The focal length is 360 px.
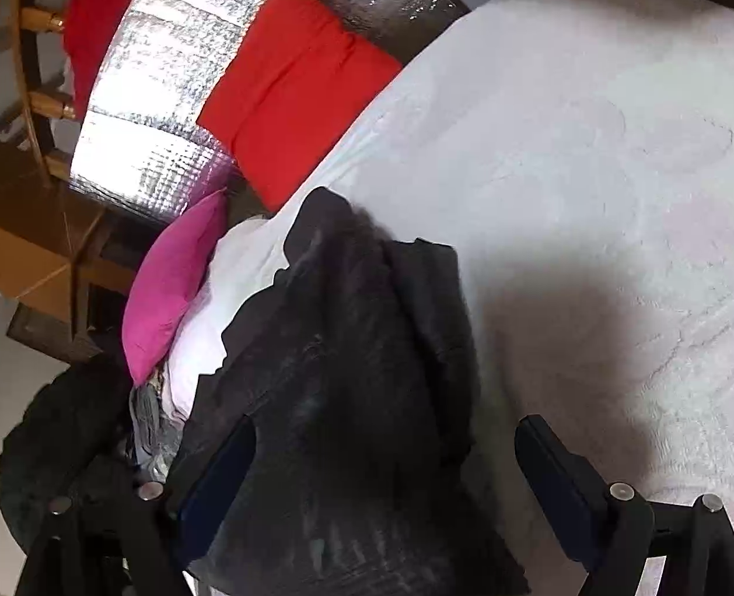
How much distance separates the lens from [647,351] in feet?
0.38

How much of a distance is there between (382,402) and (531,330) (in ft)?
0.27

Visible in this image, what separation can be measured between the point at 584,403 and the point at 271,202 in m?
0.69

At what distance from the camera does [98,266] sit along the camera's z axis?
856mm

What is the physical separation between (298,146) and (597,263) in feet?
1.98

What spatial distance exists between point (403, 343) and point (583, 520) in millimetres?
124

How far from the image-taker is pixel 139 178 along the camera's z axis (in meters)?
0.86

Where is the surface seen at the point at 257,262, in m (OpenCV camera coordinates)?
(-0.191, -0.063, 0.607)

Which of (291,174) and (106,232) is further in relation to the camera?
(106,232)

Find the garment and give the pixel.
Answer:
(350,400)

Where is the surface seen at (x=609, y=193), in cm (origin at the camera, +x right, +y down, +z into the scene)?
(12.6, -5.7, 15.2)

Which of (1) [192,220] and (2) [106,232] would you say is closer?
(1) [192,220]

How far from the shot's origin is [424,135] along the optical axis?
327mm

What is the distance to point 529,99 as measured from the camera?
0.22 m

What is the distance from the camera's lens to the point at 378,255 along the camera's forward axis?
22.0 centimetres

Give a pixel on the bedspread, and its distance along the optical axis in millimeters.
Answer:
(636, 196), 138 millimeters

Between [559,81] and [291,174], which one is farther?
[291,174]

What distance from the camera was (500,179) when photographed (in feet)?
0.72

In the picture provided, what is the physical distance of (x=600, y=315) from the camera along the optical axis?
0.453 ft
